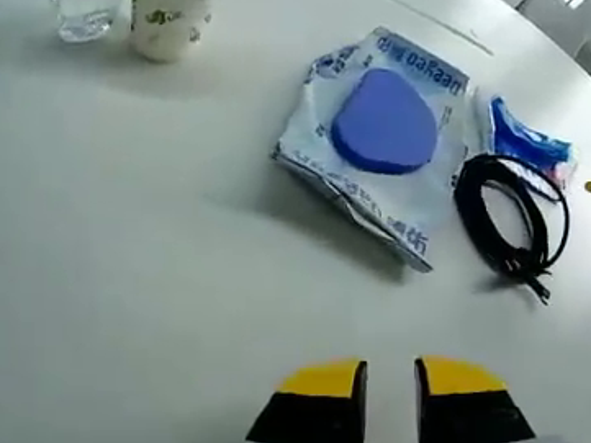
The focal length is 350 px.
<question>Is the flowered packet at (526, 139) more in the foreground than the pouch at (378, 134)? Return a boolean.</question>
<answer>false</answer>
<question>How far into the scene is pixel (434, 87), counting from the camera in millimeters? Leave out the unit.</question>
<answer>270</answer>
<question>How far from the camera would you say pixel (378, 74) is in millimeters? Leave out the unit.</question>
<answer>248</answer>
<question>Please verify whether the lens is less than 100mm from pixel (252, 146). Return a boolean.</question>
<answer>false</answer>
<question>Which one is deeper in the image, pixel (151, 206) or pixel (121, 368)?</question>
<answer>pixel (151, 206)</answer>
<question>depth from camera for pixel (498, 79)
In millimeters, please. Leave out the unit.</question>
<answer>386</answer>
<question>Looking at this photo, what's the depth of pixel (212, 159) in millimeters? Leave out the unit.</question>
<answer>179</answer>
